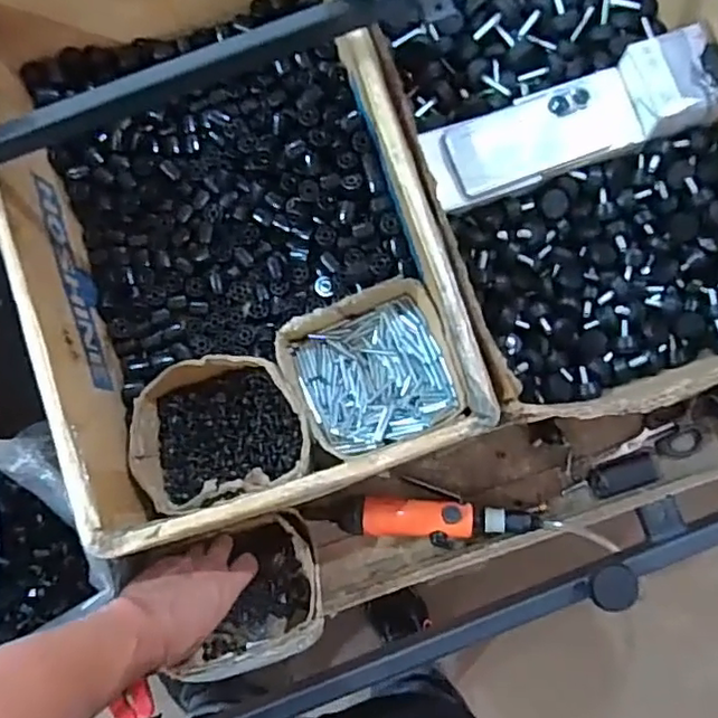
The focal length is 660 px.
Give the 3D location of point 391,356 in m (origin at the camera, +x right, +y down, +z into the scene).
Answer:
(0.035, -0.003, 0.683)

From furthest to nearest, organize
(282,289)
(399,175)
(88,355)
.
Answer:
(282,289) → (88,355) → (399,175)

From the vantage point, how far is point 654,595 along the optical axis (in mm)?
1400

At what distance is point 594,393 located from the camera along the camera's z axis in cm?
63.6

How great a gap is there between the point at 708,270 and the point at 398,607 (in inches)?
34.45

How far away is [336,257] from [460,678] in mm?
1064

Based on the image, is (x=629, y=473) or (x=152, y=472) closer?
(x=152, y=472)

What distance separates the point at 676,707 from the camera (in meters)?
1.409

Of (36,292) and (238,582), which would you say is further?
(238,582)

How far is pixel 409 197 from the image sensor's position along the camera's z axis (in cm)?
55.2

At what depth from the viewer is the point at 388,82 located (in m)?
0.607

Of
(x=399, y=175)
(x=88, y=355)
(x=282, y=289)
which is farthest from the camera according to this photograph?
(x=282, y=289)

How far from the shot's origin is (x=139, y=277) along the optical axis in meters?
0.702

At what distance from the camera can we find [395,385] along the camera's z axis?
67.3cm

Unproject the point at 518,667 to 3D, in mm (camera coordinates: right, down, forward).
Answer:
(338, 653, 1376)

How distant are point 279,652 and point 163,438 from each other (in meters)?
0.235

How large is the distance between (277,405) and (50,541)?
0.796ft

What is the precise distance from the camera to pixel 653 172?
660 mm

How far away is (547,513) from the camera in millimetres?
717

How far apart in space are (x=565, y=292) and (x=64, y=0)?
0.561 metres

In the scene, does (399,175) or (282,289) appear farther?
(282,289)

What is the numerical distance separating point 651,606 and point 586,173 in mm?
1096

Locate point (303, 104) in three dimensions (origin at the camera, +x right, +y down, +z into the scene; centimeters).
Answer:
(-5.7, -26.3, 68.4)
